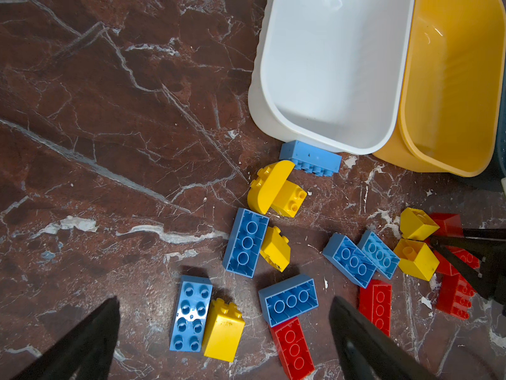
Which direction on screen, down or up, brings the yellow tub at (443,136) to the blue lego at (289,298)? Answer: Down.
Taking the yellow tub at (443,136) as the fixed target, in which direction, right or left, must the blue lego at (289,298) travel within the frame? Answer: Right.
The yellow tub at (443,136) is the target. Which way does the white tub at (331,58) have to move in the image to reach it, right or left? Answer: Right.
